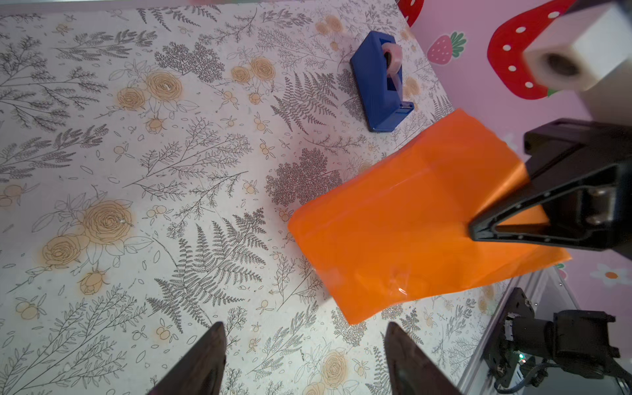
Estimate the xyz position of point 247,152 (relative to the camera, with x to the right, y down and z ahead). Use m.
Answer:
(-0.084, -0.067, 0.303)

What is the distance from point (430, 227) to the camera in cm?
18.4

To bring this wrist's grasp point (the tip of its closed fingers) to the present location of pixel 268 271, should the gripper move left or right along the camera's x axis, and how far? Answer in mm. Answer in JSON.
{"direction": "left", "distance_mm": 51}

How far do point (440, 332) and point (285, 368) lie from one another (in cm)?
27.7

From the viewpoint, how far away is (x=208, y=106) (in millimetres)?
295

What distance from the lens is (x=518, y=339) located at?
16.79 inches

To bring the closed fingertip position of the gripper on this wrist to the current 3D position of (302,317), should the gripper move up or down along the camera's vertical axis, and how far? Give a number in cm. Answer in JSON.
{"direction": "down", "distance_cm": 8.4}

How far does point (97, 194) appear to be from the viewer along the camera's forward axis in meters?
0.23

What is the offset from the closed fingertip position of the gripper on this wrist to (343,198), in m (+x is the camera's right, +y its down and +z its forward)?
(0.034, -0.056, 0.119)

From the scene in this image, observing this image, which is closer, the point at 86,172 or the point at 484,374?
the point at 86,172

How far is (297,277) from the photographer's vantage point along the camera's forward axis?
0.959ft

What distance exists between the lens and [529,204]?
14.7 centimetres

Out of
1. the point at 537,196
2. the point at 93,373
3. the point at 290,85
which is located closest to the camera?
the point at 537,196

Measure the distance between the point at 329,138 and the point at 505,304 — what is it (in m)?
0.49

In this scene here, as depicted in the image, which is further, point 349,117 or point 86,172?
point 349,117

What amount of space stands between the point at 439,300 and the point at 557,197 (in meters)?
0.30

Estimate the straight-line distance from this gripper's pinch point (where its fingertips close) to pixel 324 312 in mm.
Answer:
219

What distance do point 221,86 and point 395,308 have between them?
403 millimetres

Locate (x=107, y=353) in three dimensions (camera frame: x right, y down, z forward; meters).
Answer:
(-0.185, 0.127, 0.203)

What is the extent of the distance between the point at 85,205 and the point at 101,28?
20.5cm

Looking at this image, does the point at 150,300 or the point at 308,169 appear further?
the point at 308,169

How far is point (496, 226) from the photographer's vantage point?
0.16 metres

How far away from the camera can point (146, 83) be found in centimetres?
27.0

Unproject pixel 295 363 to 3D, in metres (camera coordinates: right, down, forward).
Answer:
(-0.016, 0.179, 0.267)

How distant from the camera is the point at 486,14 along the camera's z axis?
0.50m

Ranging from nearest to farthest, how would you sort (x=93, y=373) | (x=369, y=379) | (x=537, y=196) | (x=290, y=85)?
(x=537, y=196)
(x=93, y=373)
(x=369, y=379)
(x=290, y=85)

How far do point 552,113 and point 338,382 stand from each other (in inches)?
26.15
